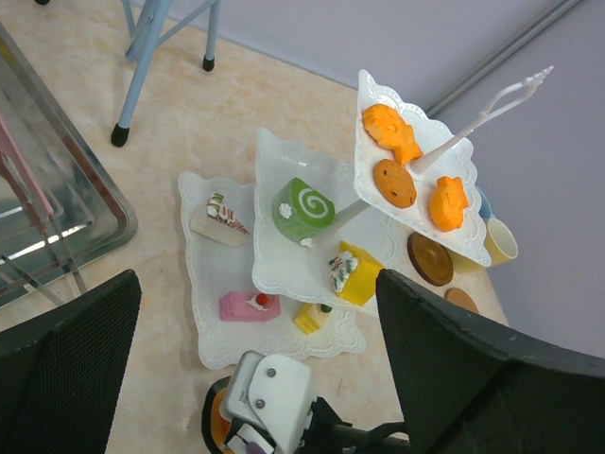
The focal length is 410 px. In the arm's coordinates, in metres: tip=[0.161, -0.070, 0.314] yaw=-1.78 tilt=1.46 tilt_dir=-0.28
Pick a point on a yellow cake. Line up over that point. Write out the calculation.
Yellow cake: at (355, 267)
Going straight down, the gripper lands at: (87, 405)
Offset right in the picture ≈ 0.186 m
Offset up in the picture ≈ 0.113 m
Picture right, in the arm's axes = (cos(yaw), sin(yaw)) = (cos(-1.78), sin(-1.78)) = (-0.208, -0.978)
Picture up, in the arm's axes = (-sin(yaw), cos(yaw)) = (0.978, -0.208)
Move = offset right × picture right + offset up × picture up = 0.186 × (-0.208, -0.978) + 0.113 × (0.978, -0.208) = (0.072, -0.205) m
Target = tip + move = (0.161, -0.070) + (0.072, -0.205) = (0.233, -0.275) m
Length of the move = √(0.072² + (-0.205)²) = 0.217 m
Lined up before moving (within 0.02 m)? 0.217 ≥ 0.02, so no
